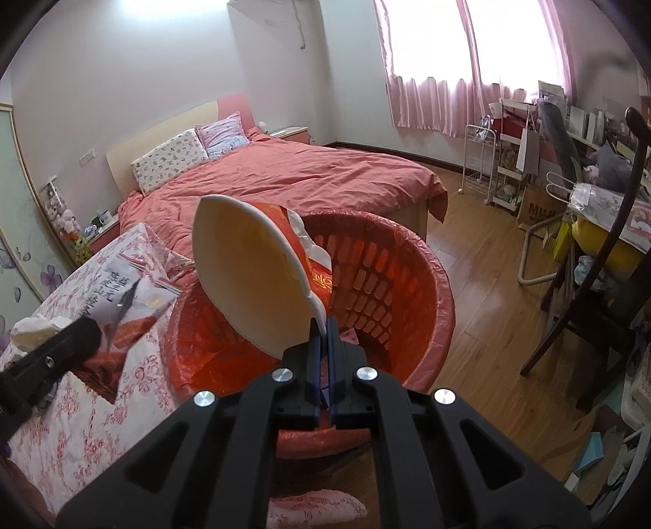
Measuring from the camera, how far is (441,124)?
184.1 cm

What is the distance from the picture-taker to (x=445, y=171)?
6.863 ft

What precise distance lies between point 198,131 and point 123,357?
2383mm

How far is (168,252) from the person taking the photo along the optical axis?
22.22 inches

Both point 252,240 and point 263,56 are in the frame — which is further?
point 263,56

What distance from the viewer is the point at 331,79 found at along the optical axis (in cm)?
249.0

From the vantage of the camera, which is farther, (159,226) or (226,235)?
(159,226)

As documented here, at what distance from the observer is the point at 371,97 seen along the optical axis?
7.452 ft

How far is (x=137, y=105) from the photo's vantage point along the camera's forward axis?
147.9 cm

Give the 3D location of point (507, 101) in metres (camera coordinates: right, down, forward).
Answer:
(1.199, -1.074, 1.019)

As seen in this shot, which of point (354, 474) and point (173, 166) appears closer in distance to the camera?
point (354, 474)

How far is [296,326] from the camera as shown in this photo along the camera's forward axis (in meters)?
0.119

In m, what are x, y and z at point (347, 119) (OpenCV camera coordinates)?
(0.290, -1.812, 2.722)

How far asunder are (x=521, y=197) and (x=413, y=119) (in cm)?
130.6

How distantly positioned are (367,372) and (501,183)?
209.0cm

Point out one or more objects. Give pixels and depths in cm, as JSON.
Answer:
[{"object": "basket", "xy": [407, 293], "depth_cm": 27.8}, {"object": "wrapper", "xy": [130, 301], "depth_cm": 24.6}, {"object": "empty instant-noodle bowl", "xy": [252, 281], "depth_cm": 11.8}]

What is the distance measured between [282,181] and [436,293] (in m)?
1.093

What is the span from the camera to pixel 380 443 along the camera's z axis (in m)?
0.052
